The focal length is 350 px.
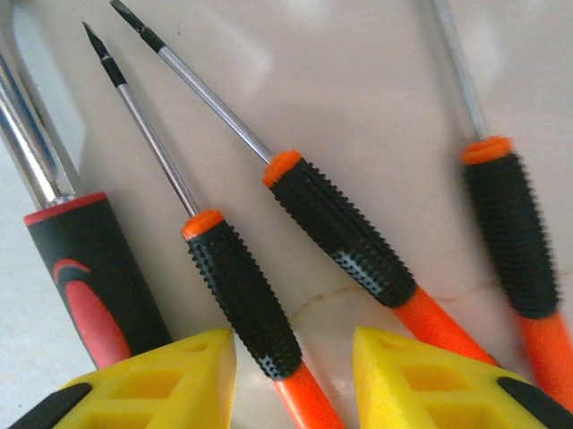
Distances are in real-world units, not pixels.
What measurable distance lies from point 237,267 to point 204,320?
0.94 inches

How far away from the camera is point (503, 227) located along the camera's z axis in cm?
8.1

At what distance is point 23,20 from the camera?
0.08 meters

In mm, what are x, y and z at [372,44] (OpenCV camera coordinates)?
(20, -40, 83)

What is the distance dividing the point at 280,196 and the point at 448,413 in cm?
5.3

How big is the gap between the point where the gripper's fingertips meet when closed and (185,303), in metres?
0.03

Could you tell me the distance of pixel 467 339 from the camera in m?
0.09

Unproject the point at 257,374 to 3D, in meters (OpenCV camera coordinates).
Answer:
(-0.008, 0.045, 0.099)

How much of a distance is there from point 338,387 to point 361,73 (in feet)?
0.28

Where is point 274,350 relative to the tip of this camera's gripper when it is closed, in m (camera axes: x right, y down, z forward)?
(-0.005, -0.002, -0.008)

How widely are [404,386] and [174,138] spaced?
0.241ft

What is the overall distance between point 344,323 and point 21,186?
0.299 ft

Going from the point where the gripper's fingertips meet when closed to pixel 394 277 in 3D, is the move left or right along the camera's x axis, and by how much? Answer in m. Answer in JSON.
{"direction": "right", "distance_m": 0.024}

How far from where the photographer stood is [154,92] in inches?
3.32

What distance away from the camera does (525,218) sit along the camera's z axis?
3.16 inches

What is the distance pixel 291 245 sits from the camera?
0.09 meters

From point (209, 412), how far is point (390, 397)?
3.5cm

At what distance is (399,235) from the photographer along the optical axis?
91 millimetres

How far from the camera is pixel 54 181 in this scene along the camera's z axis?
3.28 inches

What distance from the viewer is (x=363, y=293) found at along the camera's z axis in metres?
0.09

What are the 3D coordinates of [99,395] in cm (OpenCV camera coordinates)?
(-3.2, 3.1, 6.0)

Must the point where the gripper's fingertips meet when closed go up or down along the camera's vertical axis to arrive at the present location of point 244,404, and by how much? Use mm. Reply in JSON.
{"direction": "down", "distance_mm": 20}
